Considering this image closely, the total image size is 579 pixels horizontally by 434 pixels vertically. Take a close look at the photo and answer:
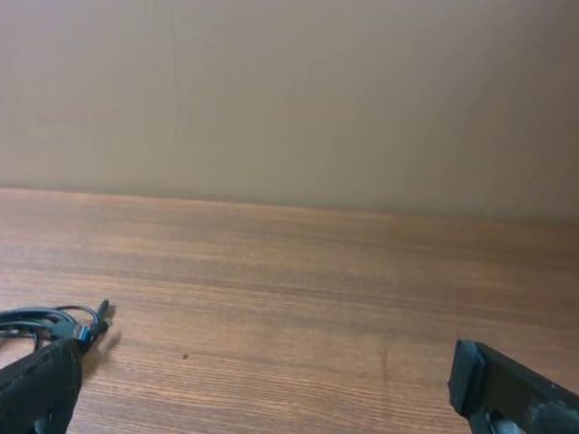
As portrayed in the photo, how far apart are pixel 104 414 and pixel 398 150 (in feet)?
1.659

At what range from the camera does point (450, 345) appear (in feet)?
1.210

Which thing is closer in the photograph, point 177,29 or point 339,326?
point 339,326

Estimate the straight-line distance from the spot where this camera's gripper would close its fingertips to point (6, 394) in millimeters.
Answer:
54

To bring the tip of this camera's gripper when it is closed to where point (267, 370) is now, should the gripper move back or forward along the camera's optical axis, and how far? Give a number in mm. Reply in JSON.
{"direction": "forward", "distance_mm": 235}

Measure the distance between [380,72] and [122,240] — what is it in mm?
427

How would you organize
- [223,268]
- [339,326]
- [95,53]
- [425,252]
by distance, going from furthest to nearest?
1. [95,53]
2. [425,252]
3. [223,268]
4. [339,326]

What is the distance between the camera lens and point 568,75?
0.543m

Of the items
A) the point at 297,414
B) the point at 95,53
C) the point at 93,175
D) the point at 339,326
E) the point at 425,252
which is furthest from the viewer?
the point at 93,175

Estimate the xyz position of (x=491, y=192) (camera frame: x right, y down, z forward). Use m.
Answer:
(0.313, -0.038, 0.619)

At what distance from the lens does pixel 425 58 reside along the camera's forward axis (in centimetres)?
54.7

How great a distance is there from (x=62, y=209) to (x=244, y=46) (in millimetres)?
376

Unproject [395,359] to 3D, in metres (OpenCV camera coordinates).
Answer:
(0.093, 0.126, 0.348)

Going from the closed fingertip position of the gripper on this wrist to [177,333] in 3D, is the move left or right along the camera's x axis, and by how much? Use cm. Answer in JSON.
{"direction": "left", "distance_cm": 10.1}

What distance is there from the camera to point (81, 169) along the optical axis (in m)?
0.653

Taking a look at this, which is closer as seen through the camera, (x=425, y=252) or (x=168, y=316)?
(x=168, y=316)

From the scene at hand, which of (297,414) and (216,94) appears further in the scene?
(216,94)

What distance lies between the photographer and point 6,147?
2.116 feet

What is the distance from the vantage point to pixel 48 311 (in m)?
0.348

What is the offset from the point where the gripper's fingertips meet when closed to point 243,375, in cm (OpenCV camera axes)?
(-3.4, 9.7, 22.9)

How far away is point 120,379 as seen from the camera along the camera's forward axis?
31.2 centimetres

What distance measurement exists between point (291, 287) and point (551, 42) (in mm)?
472

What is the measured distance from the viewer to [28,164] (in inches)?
25.80

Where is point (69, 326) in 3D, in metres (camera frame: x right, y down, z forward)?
(-0.193, 0.096, 0.332)

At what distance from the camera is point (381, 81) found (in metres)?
0.563

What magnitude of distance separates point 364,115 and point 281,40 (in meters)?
0.161

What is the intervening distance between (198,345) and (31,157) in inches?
20.33
